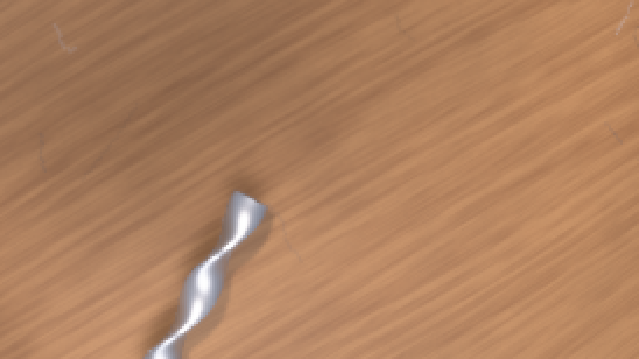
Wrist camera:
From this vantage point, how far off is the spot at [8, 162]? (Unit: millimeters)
In this image, the depth of the spot at [8, 162] is roughly 117 mm.
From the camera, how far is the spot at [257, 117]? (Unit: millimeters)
The spot at [257, 117] lies at roughly 126 mm from the camera.
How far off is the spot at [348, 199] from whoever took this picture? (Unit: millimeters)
Looking through the camera, the spot at [348, 199] is about 132 mm away.
